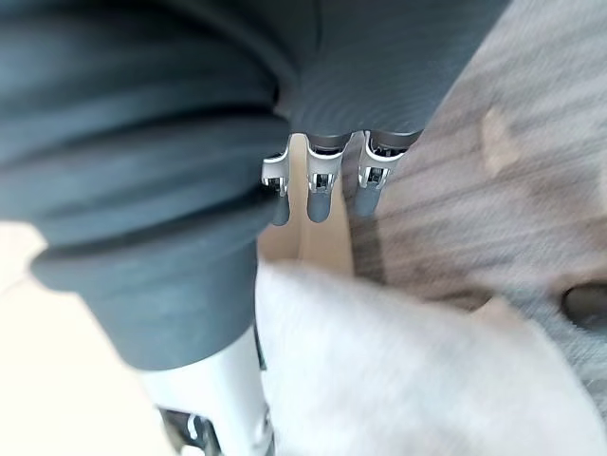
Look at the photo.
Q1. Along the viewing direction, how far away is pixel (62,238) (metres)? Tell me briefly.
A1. The distance from the camera to pixel (62,238) is 0.047 metres.

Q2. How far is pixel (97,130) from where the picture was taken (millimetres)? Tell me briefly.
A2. Pixel (97,130) has a depth from the camera of 40 millimetres.

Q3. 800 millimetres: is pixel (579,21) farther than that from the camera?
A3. No

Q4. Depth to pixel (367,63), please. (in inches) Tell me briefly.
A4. Pixel (367,63) sits 2.4 inches from the camera.

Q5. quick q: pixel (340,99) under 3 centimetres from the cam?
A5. No

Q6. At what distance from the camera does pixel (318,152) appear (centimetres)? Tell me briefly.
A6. Measured from the camera, pixel (318,152) is 14.1 centimetres away.

